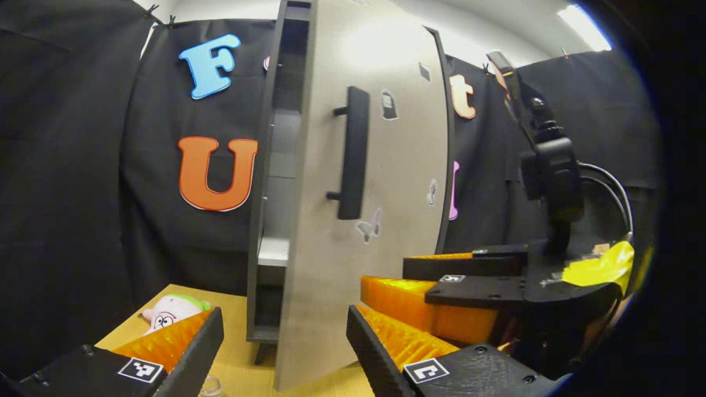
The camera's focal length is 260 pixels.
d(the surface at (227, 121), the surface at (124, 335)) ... 0.83 m
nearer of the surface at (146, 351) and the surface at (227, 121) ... the surface at (146, 351)
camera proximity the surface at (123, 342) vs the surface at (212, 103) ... the surface at (123, 342)
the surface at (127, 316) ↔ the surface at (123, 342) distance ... 0.48 m
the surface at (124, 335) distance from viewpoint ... 0.32 m
